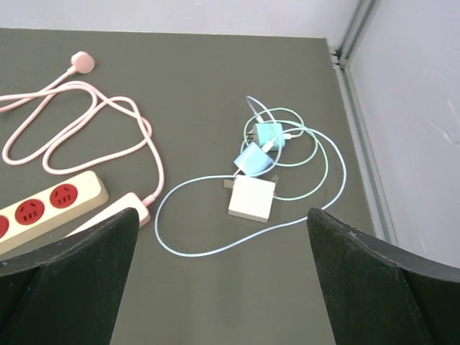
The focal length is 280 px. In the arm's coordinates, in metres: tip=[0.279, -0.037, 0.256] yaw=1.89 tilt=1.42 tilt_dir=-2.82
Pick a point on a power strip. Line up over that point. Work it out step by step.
Power strip: pixel (29, 218)
Spot straight below the gripper: (220, 291)
Error right in the picture ≈ -0.252 m
Error up in the picture ≈ 0.081 m
Picture right, in the arm's axes = (cos(yaw), sin(yaw)) = (cos(1.89), sin(1.89)) = (-0.314, 0.949)
Picture up, in the arm's axes = (-sin(yaw), cos(yaw)) = (-0.949, -0.314)
Move = error right × picture right + error up × picture up = -0.252 × (-0.314, 0.949) + 0.081 × (-0.949, -0.314) = (0.002, -0.265) m
New position = tip + move = (0.279, -0.037) + (0.002, -0.265) = (0.281, -0.302) m
Length of the move = √(0.002² + (-0.265)²) = 0.265 m
Lined up to begin with (within 0.02 m)? 0.265 ≥ 0.02, so no
